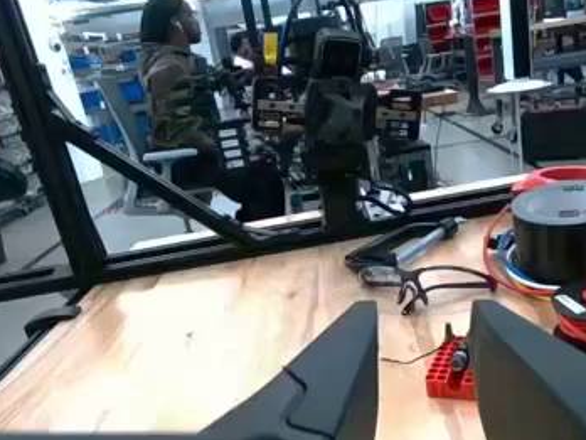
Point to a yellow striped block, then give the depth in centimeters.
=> not found
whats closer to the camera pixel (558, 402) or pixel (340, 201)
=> pixel (558, 402)
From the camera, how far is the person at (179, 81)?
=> 270.8 centimetres
